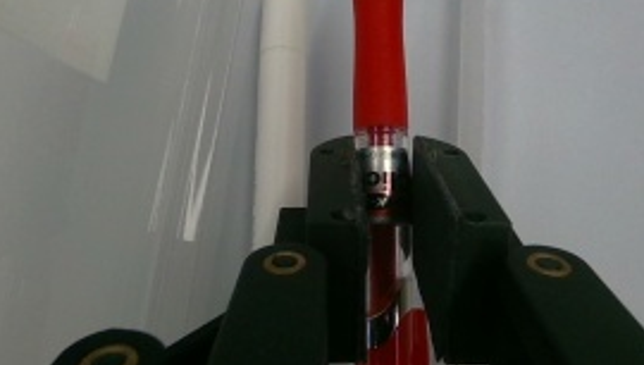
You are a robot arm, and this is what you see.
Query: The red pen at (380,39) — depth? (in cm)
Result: 9.0
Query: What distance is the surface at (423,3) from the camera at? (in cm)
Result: 15.3
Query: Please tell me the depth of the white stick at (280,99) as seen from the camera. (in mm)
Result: 135
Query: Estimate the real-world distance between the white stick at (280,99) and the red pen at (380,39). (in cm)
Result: 5.0
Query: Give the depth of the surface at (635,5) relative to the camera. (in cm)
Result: 14.8
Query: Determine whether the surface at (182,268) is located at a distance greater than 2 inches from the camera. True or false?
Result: true
